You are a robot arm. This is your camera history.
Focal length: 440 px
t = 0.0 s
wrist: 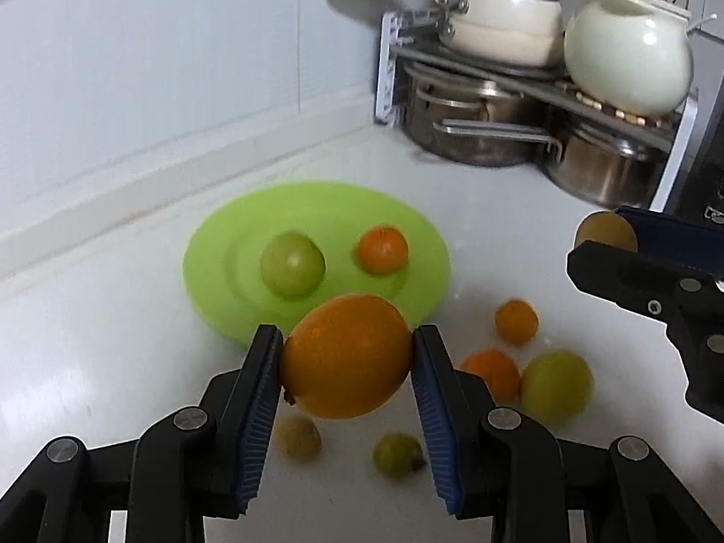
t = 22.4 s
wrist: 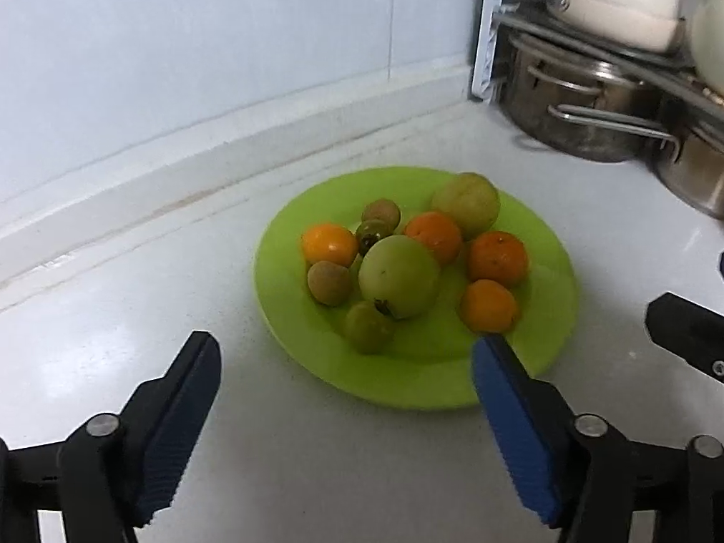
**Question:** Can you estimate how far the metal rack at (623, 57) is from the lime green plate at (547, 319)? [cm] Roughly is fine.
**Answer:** about 29 cm

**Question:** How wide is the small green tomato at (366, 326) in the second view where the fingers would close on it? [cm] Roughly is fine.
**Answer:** about 3 cm

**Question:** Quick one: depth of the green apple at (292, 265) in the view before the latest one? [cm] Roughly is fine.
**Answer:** about 32 cm

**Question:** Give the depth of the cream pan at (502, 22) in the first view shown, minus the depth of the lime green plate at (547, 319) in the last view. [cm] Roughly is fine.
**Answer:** 20 cm

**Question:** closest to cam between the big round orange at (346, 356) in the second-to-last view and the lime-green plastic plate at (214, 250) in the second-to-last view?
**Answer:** the big round orange

